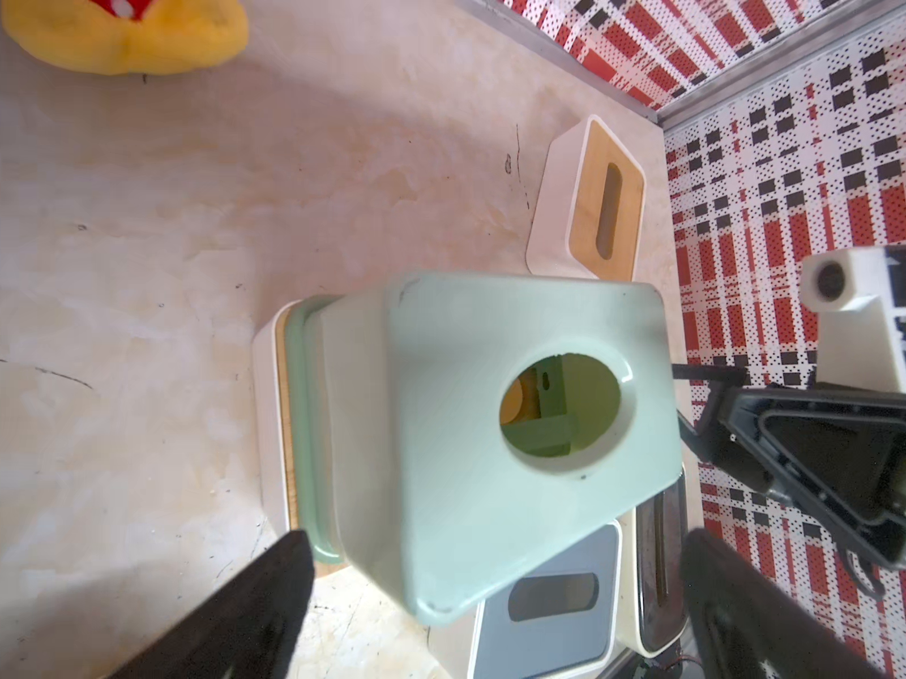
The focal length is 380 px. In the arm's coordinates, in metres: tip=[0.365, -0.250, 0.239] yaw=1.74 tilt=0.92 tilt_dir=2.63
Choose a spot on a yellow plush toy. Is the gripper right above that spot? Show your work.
Yellow plush toy: at (92, 36)
Where the gripper would land: (439, 527)
Gap right in the image: about -0.119 m
Gap up in the image: about 0.201 m
Image right, in the arm's axes = (cos(yaw), sin(yaw)) = (cos(1.74), sin(1.74)) = (-0.168, 0.986)
Image up, in the arm's axes = (-sin(yaw), cos(yaw)) = (-0.986, -0.168)
Move = gap right * image right + gap up * image up = -0.119 * (-0.168, 0.986) + 0.201 * (-0.986, -0.168) = (-0.178, -0.151) m
Goal = tip + move = (0.365, -0.250) + (-0.178, -0.151) = (0.187, -0.401) m
Length of the move = sqrt((-0.178)^2 + (-0.151)^2) = 0.233 m
Lined up (within 0.02 m)? 0.233 >= 0.02, so no
